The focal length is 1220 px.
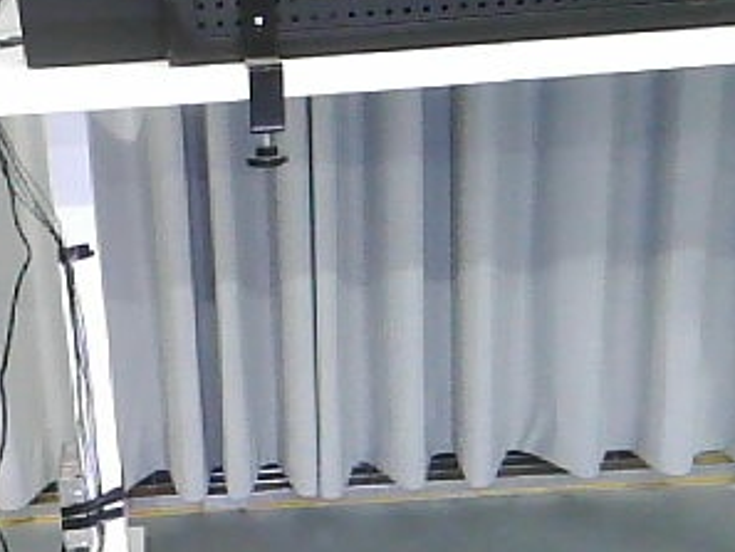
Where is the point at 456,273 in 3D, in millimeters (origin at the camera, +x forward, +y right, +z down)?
(1909, 134, -3)

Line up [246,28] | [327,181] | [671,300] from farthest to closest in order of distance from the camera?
1. [671,300]
2. [327,181]
3. [246,28]

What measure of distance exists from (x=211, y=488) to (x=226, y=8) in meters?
1.106

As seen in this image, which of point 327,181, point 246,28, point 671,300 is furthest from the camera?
point 671,300

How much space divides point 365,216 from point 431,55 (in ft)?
2.649

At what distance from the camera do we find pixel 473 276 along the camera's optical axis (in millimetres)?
1886

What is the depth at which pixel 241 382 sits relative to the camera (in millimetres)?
1892

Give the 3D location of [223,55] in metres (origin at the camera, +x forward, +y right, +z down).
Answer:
(1.046, -0.122, -0.188)

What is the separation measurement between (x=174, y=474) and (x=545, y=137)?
775 mm

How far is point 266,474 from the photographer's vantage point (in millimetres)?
1998

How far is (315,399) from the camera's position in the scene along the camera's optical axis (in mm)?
1915

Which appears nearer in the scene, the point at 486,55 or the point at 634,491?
the point at 486,55

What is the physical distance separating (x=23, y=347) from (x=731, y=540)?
112.4 centimetres

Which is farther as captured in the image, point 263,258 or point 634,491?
point 634,491

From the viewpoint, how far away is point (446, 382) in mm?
1995

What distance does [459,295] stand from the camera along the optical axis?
1.915 meters

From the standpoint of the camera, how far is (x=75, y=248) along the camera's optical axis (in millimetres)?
1314

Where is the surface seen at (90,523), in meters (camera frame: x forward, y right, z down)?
(1.423, -0.329, 0.296)

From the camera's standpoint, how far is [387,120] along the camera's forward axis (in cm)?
179.3

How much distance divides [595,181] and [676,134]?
0.428 feet

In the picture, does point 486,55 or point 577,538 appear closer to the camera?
point 486,55

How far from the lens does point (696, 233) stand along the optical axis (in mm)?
1931

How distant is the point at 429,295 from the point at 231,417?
1.185ft
